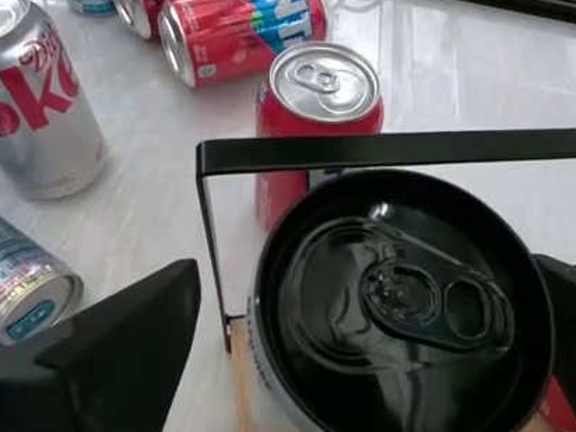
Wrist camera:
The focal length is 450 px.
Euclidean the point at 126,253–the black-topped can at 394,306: 247 millimetres.
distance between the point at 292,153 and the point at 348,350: 57 millimetres.
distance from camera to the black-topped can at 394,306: 89 millimetres.
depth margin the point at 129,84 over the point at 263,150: 251 millimetres.
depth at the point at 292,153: 124 millimetres.
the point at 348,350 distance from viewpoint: 87 millimetres.
